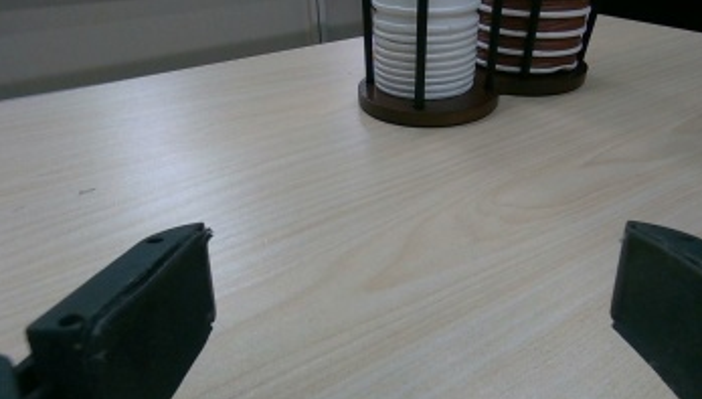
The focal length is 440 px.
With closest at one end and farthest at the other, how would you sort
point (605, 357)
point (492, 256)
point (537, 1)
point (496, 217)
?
point (605, 357) < point (492, 256) < point (496, 217) < point (537, 1)

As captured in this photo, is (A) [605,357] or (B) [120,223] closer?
(A) [605,357]

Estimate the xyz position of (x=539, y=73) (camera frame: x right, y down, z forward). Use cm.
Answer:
(14.8, -9.9, 33.8)

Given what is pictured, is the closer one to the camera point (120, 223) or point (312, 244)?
point (312, 244)

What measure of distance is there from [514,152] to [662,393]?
161mm

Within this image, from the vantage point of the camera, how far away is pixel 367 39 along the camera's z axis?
1.077 ft

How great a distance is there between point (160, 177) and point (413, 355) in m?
0.187

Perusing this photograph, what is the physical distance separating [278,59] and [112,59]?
48.12 inches

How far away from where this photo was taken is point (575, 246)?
192 mm

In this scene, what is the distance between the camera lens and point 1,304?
0.605ft

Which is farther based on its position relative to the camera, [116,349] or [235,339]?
[235,339]

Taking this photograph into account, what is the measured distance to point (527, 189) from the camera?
231 mm

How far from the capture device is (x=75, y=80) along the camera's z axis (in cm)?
141.2

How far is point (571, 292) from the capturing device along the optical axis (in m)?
0.169

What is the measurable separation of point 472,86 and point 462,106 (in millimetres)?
38

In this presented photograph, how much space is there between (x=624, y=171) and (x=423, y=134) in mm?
122

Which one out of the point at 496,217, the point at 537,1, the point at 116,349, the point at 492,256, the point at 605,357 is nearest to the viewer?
the point at 116,349

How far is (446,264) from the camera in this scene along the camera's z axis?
0.188 meters

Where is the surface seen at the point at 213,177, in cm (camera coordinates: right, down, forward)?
(-7.9, -1.3, 26.0)

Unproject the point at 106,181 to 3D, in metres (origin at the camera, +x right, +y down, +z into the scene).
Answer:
(-0.141, -0.010, 0.262)

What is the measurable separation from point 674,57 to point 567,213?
31.0cm

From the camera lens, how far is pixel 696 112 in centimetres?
30.1

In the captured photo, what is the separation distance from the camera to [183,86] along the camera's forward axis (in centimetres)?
39.7
